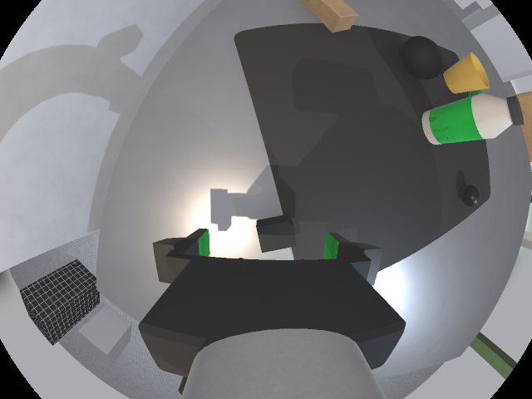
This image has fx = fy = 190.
Is the bottle found on the right side of the jaws from the camera's view?
Answer: Yep
Based on this wrist cam shot, is the spot at x=387, y=52 left of where the TCP is now?
Answer: Nope
Tell me the sideways offset of the box at x=332, y=13 relative to the end effector. I need it in cm.
Answer: 8.0 centimetres to the right
How much more forward travel do the fingers need to be level with the block at x=275, y=233 (cm)?
Answer: 1.2 centimetres
Relative move from jaws to the spot at x=263, y=35 (cm)?
Answer: 0.5 centimetres to the left, then 23.6 centimetres up, then 3.8 centimetres forward
In the wrist camera image, what side-to-side and up-down translation aligns the tool tip with the block at x=275, y=233 (cm)?
Answer: 0.7 centimetres to the right, then 0.7 centimetres up
The spot at x=338, y=231, left of the hand or right of it?
Answer: Right
